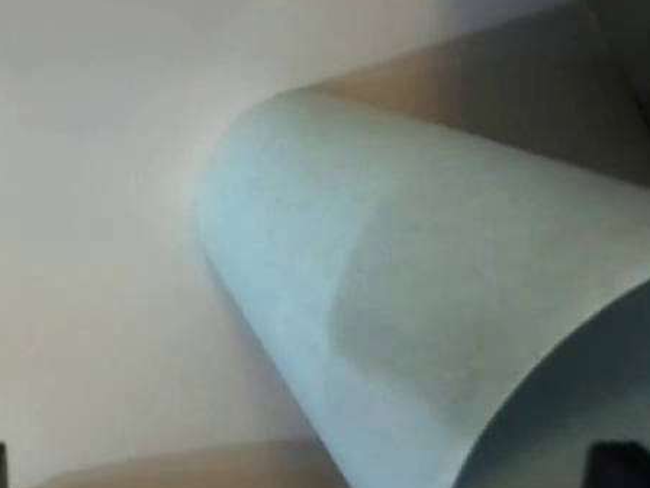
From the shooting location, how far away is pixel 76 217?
0.858 ft

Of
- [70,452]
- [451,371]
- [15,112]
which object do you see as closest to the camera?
[451,371]

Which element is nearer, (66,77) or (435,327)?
(435,327)

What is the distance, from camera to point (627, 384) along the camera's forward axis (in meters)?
0.241

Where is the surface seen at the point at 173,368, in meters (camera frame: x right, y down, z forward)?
(-0.043, 0.035, 0.299)

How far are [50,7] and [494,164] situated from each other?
10.1 cm

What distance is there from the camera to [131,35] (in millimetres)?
249

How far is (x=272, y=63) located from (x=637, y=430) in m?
0.119

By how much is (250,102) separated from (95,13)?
1.91 inches

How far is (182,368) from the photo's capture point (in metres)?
0.301

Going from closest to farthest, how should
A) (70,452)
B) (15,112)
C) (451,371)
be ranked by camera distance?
(451,371) < (15,112) < (70,452)

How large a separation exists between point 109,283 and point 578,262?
133mm

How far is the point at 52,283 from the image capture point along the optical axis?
26.6 cm

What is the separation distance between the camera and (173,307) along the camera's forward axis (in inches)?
11.39

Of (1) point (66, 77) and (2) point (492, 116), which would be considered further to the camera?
(2) point (492, 116)

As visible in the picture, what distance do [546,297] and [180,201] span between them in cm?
12.2

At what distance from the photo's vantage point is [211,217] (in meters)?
0.268

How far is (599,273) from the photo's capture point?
0.582ft

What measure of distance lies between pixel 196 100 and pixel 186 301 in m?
0.057

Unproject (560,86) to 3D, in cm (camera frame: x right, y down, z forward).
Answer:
(6.3, -4.3, 32.3)

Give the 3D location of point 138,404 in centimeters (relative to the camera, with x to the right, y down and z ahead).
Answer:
(-5.3, 4.6, 29.9)

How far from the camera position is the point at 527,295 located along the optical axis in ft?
0.595

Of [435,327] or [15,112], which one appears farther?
[15,112]
